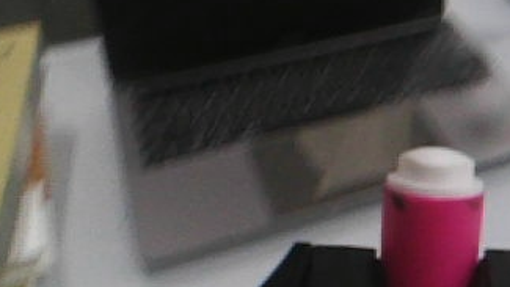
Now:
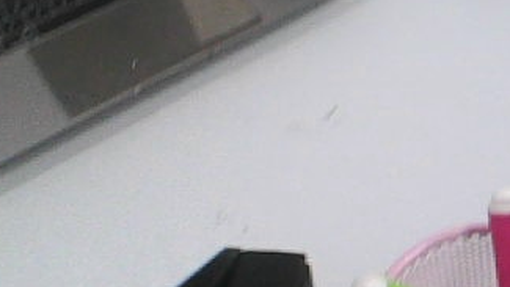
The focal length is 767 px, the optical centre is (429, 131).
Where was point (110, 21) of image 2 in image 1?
[323, 133]
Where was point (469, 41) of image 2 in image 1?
out of view
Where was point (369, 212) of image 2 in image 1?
out of view
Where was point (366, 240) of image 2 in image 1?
out of view
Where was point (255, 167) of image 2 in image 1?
out of view
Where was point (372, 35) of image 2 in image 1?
out of view
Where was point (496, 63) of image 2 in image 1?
out of view
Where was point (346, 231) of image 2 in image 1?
out of view
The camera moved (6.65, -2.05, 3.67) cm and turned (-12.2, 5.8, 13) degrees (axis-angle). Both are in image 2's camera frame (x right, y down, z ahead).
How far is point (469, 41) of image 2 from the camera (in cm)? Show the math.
In image 1: out of view, so can't triangulate
Depth by eye ≈ 49.6 cm
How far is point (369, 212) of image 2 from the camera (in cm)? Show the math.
In image 1: out of view, so can't triangulate
Depth by eye ≈ 42.0 cm
